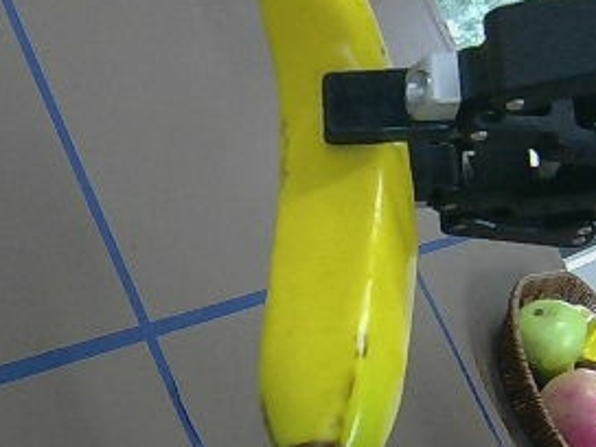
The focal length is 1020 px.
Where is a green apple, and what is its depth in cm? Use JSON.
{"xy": [551, 323], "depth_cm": 99.0}
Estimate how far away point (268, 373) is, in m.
0.30
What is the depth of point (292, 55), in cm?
33.3
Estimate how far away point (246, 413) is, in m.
0.69
